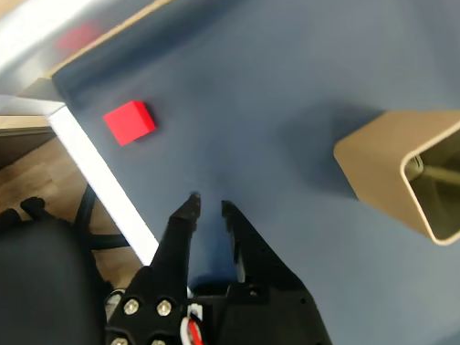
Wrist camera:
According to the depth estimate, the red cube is 19.1 cm from the camera.
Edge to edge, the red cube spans 3.5 cm.
